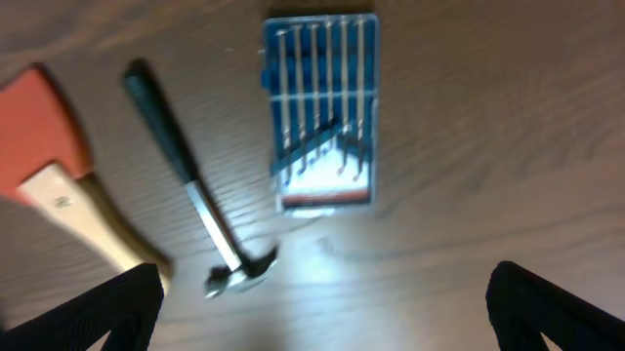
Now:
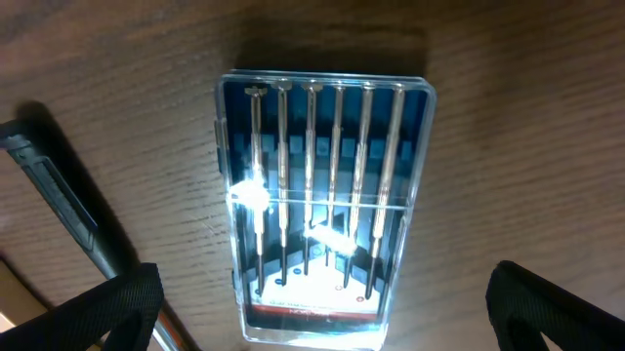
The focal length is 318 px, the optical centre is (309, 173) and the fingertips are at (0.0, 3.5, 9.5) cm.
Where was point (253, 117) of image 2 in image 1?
[281, 48]
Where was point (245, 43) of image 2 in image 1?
[272, 8]
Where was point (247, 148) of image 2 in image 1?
[278, 68]
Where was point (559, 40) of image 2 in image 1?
out of view
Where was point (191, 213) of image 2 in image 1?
[237, 128]
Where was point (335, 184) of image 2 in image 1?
[330, 89]
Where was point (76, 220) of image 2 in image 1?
[165, 137]
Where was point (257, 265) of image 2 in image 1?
[284, 160]
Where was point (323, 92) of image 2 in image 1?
[319, 28]
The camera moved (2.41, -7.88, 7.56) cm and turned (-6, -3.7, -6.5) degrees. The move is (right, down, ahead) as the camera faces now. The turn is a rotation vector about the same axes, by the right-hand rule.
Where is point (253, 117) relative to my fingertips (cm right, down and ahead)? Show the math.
Match in image 1: (281, 48)
Lens distortion: small
Without the rotation = (281, 48) rotated by (6, 3.7, 6.5) degrees = (318, 7)
Parallax in y = 7 − 117 = -110 px
Pixels from centre = 7 − 173 = -166 px
Depth = (focal length × move down − pixels from centre × move ahead) / parallax = (318 × (-7.88) − (-166) × 7.56) / (-110) = (-2505.84 − (-1254.96)) / (-110) = -1250.88 / (-110) = 11.4 cm
Right of the camera = (x − centre x) × depth / focal length = (253 − 309) × 11.4 / 318 = -2.0 cm
Down from the camera = (y − centre y) × depth / focal length = (117 − 173) × 11.4 / 318 = -2.0 cm
From the fingertips = (right, down, depth) − fingertips = (-2.0, -2.0, 11.4) − (0.0, 3.5, 9.5) = (-2.0, -5.5, 1.9) cm
Would the fingertips close on that exact spot? no
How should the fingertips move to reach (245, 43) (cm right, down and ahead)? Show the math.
Match in image 1: (272, 8)
Lens distortion: small
Without the rotation = (272, 8) rotated by (6, 3.7, 6.5) degrees = (313, -38)
Parallax in y = -38 − 43 = -81 px
Pixels from centre = -38 − 173 = -211 px
Depth = (focal length × move down − pixels from centre × move ahead) / parallax = (318 × (-7.88) − (-211) × 7.56) / (-81) = (-2505.84 − (-1595.16)) / (-81) = -910.68 / (-81) = 11.2 cm
Right of the camera = (x − centre x) × depth / focal length = (245 − 309) × 11.2 / 318 = -2.3 cm
Down from the camera = (y − centre y) × depth / focal length = (43 − 173) × 11.2 / 318 = -4.6 cm
From the fingertips = (right, down, depth) − fingertips = (-2.3, -4.6, 11.2) − (0.0, 3.5, 9.5) = (-2.3, -8.1, 1.7) cm
Would the fingertips close on that exact spot? no
